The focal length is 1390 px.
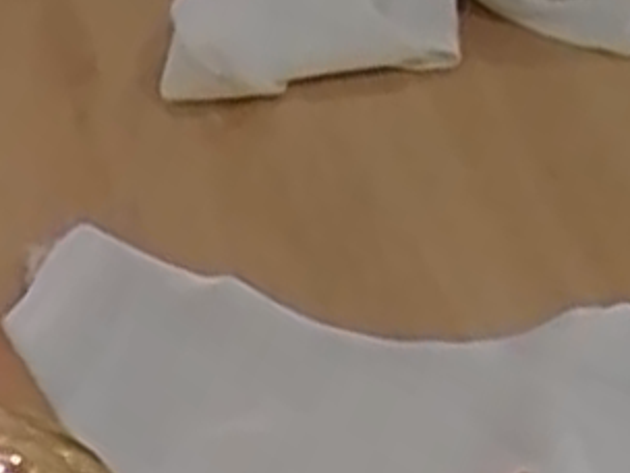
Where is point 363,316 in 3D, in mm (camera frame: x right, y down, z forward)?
(19, 32, 555)

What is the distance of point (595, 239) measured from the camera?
577 mm

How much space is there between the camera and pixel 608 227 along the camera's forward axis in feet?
1.908

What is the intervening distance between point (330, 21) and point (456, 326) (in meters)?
0.193

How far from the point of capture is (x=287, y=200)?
0.610 meters

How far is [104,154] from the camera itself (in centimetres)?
65.5

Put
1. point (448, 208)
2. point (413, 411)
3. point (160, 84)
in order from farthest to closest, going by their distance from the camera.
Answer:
point (160, 84) > point (448, 208) > point (413, 411)

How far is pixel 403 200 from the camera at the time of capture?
0.614m

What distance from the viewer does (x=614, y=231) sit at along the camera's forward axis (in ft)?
1.902

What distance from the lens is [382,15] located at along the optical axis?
2.174 feet

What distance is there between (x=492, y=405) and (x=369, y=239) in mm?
104

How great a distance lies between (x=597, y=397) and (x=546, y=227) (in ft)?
0.317

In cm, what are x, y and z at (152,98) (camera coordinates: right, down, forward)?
(-7.8, -6.7, 67.9)

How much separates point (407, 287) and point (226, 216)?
0.285 ft

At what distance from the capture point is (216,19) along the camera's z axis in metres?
0.644

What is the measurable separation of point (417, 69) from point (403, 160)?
68 mm

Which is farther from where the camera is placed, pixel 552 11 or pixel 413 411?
pixel 552 11

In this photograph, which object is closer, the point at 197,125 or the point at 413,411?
the point at 413,411

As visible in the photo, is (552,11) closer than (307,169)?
No

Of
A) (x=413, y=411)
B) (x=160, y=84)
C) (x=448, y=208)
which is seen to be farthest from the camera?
(x=160, y=84)

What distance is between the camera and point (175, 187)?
627mm

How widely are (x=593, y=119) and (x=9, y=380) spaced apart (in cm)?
40.9

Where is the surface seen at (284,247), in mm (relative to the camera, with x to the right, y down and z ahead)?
(-12, 5, 587)
